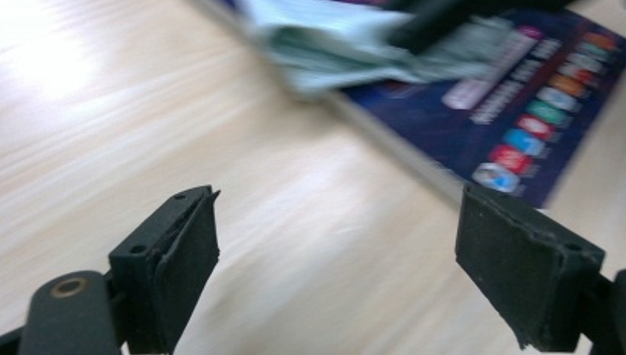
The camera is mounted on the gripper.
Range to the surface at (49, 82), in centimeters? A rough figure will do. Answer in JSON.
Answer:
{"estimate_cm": 16}
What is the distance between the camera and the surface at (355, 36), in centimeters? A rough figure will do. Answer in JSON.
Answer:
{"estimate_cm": 16}
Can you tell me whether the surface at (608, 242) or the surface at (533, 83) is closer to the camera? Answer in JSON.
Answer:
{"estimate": "surface at (608, 242)"}
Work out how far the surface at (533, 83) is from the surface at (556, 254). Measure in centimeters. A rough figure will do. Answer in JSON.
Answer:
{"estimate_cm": 15}
